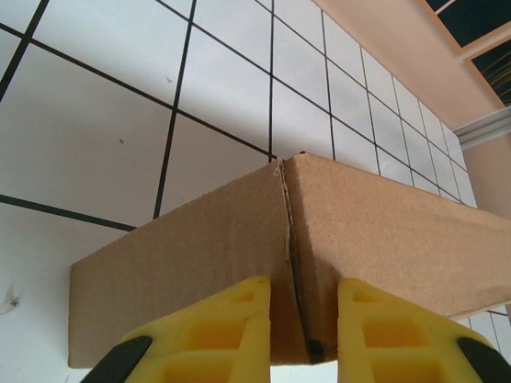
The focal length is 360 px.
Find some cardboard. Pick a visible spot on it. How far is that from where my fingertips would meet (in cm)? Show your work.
Where the fingertips would meet: pixel (297, 298), depth ≈ 9.4 cm
Cardboard: pixel (309, 219), depth ≈ 9.3 cm
Ahead = object depth − fingertip depth = 9.3 − 9.4 = -0.1 cm
Right of the fingertips ≈ 0.3 cm
Down from the fingertips ≈ -2.0 cm
Total distance = √(ahead² + right² + down²) = √((-0.1)² + 0.3² + (-2.0)²) = 2.0 cm
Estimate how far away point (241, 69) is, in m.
0.358
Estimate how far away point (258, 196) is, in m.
0.103
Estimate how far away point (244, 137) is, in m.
0.325
